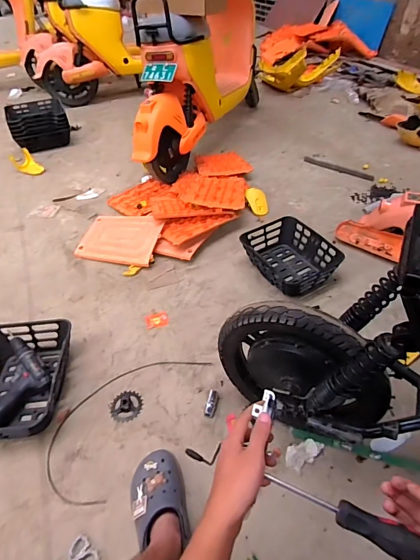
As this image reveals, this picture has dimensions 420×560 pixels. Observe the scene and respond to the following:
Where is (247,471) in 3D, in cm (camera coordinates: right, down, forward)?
(4.3, 21.4, 42.9)

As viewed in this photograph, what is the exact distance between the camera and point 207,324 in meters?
1.23

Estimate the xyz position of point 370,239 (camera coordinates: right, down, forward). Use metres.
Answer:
(0.670, -0.171, 1.482)

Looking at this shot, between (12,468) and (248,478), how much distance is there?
0.78m

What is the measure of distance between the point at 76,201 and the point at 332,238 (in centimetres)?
122.1

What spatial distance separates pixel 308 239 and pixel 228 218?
350 millimetres

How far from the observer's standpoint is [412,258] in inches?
18.80

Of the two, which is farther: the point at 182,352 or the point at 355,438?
the point at 182,352

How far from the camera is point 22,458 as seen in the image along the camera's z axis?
97.4 centimetres

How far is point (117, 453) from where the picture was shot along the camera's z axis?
966mm

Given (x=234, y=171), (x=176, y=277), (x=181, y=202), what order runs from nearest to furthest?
(x=176, y=277), (x=181, y=202), (x=234, y=171)

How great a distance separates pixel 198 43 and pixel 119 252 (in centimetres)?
105.2

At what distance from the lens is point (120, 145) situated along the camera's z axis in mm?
2266

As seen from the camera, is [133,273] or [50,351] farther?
[133,273]

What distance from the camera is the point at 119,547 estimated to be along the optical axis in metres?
0.82

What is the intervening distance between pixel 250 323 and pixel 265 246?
2.360 ft

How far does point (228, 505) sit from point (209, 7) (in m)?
2.49

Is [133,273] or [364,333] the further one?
[133,273]

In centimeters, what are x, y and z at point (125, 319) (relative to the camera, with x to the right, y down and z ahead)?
(-28.2, 12.8, 126.5)

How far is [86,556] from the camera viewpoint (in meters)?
0.81

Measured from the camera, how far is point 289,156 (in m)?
2.12

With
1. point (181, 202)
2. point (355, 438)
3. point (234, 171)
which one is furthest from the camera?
point (234, 171)

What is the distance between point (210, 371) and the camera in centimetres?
109.7
